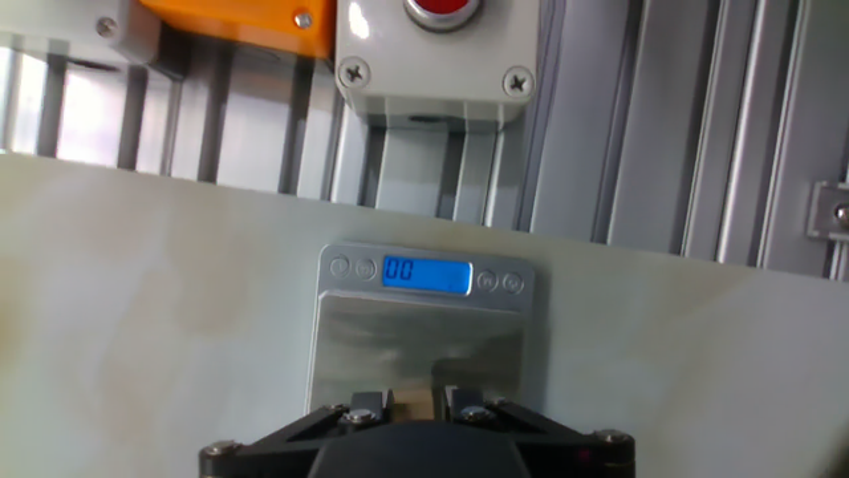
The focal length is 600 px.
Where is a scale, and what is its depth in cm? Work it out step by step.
Location: (422, 311)
Edge pixels: (316, 325), (523, 342)
Size in pixels = √((523 − 316)² + (342 − 325)²) = 208 px
Physical size ≈ 9.8 cm
Depth = focal length × physical size / size in pixels = 600 × 9.8 / 208 = 28.3 cm
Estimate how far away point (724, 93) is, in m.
0.30
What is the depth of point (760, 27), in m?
0.30
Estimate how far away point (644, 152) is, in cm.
29.9
